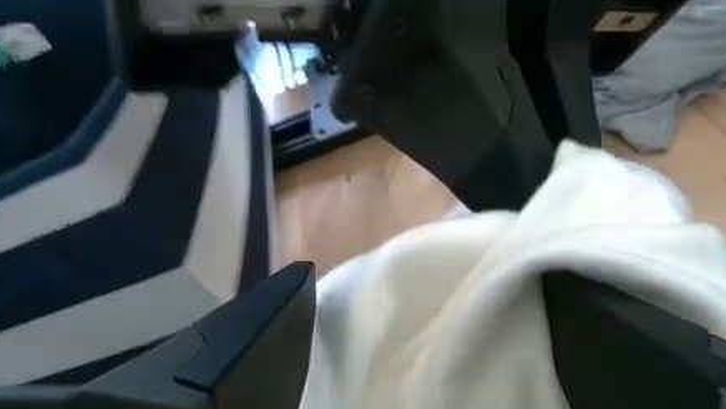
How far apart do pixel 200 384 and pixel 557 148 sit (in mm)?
98

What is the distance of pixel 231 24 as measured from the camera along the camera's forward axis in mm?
129

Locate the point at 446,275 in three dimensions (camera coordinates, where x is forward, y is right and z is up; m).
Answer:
(0.111, 0.017, -0.014)

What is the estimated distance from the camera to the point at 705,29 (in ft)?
1.484

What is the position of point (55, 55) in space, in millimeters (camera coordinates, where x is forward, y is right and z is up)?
(574, -331, 160)

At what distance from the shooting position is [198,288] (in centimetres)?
34.3

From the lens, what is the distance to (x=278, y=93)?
2.339 feet

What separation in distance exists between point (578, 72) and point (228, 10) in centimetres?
8.9

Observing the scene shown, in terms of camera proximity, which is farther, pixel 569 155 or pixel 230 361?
pixel 569 155

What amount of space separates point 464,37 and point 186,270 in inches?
9.94

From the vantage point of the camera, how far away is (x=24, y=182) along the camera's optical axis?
0.247 m

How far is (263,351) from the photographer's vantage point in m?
0.075

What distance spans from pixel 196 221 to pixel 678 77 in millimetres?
412

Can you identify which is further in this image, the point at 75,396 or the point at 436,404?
the point at 436,404

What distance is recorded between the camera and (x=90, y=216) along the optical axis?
0.274 metres

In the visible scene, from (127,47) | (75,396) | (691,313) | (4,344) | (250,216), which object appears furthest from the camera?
(250,216)

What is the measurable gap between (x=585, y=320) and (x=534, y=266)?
0.52 inches

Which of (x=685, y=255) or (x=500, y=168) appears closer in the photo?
(x=685, y=255)

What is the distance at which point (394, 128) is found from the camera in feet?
0.503

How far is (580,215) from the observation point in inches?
4.20

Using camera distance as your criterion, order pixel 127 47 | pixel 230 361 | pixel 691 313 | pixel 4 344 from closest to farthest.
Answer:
1. pixel 230 361
2. pixel 691 313
3. pixel 127 47
4. pixel 4 344

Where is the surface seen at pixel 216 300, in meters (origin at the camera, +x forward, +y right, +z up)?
(0.359, -0.097, -0.063)

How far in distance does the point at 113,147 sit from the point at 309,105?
41.3cm
